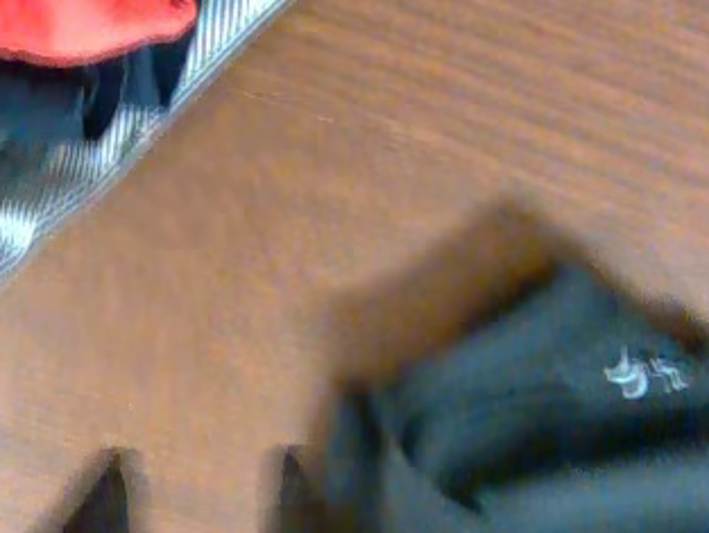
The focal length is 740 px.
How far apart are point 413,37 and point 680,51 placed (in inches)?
3.04

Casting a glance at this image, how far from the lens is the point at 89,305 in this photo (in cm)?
22.9

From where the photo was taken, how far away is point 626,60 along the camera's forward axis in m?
0.231

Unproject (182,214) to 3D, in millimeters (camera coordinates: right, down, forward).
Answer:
(-54, -16, 226)

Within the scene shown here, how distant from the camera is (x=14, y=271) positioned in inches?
8.81

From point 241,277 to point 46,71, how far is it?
3.60 inches

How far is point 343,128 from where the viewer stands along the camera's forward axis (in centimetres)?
22.6

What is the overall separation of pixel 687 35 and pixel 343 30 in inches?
3.91

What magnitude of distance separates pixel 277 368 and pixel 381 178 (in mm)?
69

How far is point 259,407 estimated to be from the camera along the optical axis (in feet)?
0.797

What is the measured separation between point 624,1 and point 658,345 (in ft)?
0.338

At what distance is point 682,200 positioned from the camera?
0.242 m

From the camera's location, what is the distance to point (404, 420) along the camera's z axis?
241 millimetres

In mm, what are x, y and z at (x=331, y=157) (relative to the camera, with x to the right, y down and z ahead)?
(-8, -33, 227)

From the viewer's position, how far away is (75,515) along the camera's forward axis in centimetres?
7.1

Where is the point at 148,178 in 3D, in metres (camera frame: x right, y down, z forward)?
(-0.064, -0.027, 0.222)

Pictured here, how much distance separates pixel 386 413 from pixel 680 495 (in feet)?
0.287

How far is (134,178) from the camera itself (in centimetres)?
22.2
